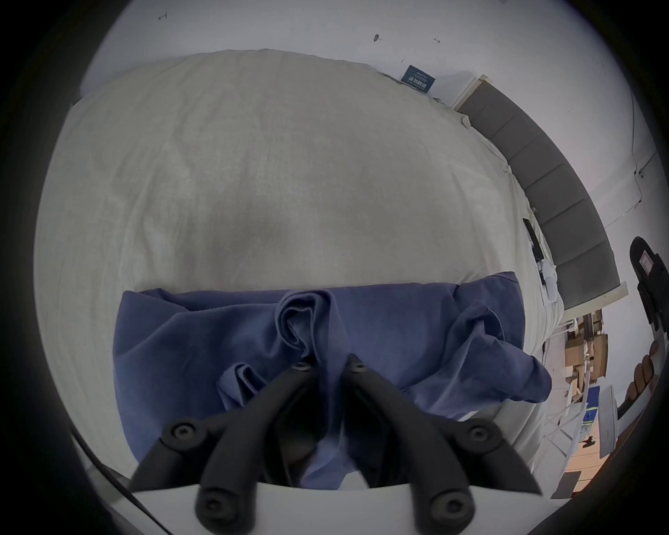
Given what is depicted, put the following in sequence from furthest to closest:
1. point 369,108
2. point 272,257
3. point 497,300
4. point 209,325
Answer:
1. point 369,108
2. point 497,300
3. point 272,257
4. point 209,325

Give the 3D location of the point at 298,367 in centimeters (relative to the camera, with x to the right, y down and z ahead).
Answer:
(-1.8, 4.9, 8.9)

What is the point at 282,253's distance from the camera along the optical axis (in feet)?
0.534

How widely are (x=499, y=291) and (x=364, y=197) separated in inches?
8.15

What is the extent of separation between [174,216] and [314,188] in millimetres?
142

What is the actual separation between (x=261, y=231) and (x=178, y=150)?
0.160 m

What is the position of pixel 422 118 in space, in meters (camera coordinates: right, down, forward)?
(0.241, -0.413, 0.408)

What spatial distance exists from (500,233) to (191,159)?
1.812 feet

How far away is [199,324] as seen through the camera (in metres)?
0.107

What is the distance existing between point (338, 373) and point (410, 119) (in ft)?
1.752

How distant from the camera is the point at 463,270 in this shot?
24.2 centimetres

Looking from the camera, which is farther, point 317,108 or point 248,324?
point 317,108

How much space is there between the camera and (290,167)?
0.643ft

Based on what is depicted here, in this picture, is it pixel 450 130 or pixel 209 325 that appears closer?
pixel 209 325

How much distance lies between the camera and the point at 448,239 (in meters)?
0.249

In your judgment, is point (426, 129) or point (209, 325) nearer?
point (209, 325)

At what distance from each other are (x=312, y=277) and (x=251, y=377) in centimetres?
9.2

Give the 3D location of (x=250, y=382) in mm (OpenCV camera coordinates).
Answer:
(-53, 72, 103)

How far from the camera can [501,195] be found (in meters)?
0.414

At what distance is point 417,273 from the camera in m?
0.209

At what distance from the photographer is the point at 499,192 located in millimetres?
412

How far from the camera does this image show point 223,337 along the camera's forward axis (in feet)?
0.368

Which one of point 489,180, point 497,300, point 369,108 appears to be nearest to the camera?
point 497,300
